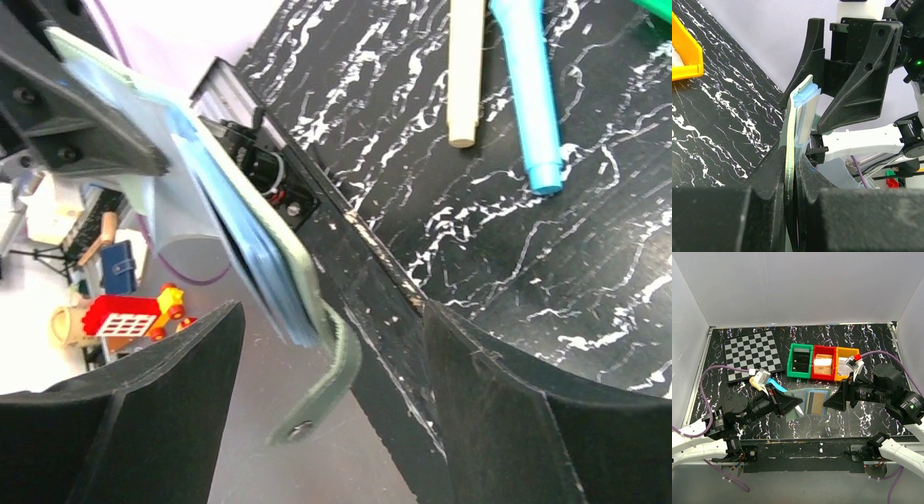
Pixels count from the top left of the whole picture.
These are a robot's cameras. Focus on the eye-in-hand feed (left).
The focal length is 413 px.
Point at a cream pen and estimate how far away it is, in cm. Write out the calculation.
Location: (466, 67)
Endpoints: (448, 73), (481, 74)
Span in the image = √((481 - 448)² + (74 - 73)²) = 33 px
Actual span ≈ 3.3 cm
Distance from the camera = focal length × actual span / span in the image = 413 × 3.3 / 33 = 41.3 cm
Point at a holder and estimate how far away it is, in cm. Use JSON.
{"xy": [277, 263], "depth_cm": 12.3}
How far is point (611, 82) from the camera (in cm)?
36.7
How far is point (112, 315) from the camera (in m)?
0.628
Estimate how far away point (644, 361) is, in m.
0.320
